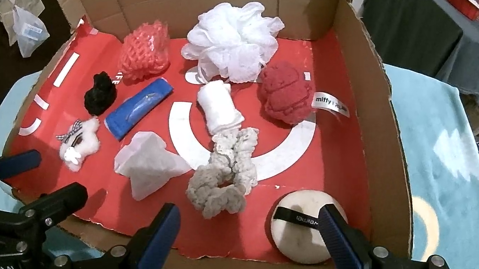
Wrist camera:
the white roll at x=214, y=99 is the destination; in depth from the camera, the dark cloth at x=416, y=31 goes closer
Answer: to be horizontally centred in the photo, the dark cloth at x=416, y=31 moves left.
In this photo, the way the dark cloth at x=416, y=31 must go, left or right, to reach the white roll is left.
The dark cloth at x=416, y=31 is the target; the vertical direction the white roll needs to travel in the image is up.
